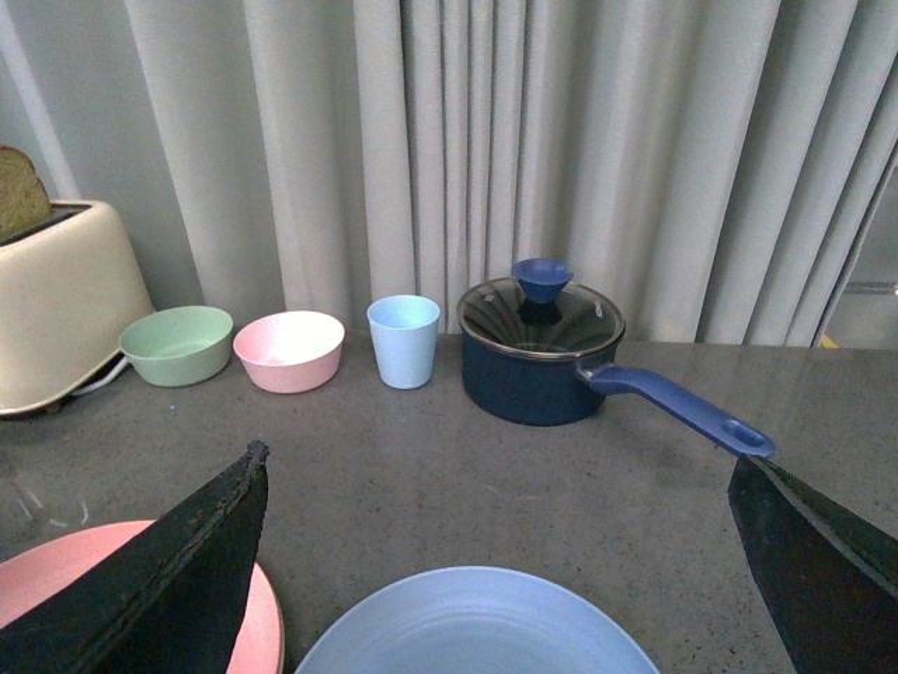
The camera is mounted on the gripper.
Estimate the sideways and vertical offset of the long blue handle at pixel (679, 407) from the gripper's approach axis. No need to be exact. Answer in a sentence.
Move the gripper 17 centimeters right and 19 centimeters down.
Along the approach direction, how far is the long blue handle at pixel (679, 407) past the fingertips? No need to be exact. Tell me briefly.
Around 28 centimeters to go.
